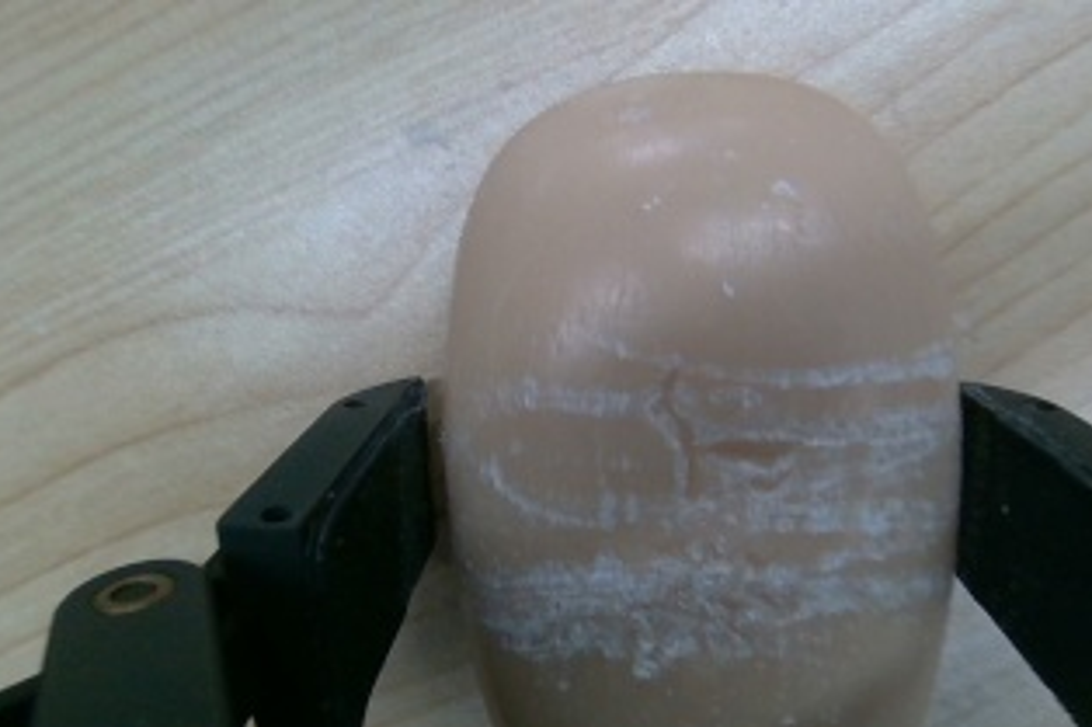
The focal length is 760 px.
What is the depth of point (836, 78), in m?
0.096
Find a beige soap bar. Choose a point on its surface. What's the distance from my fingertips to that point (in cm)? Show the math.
Where the fingertips would meet: at (676, 431), depth ≈ 11.2 cm
Beige soap bar: at (704, 384), depth ≈ 6.9 cm
Forward = object depth - fingertip depth = 6.9 - 11.2 = -4.3 cm
Right of the fingertips ≈ -0.1 cm
Down from the fingertips ≈ -0.5 cm
Total distance = sqrt(forward^2 + right^2 + down^2) = sqrt((-4.3)^2 + (-0.1)^2 + (-0.5)^2) = 4.3 cm
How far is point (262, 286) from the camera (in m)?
0.101
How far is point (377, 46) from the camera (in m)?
0.096
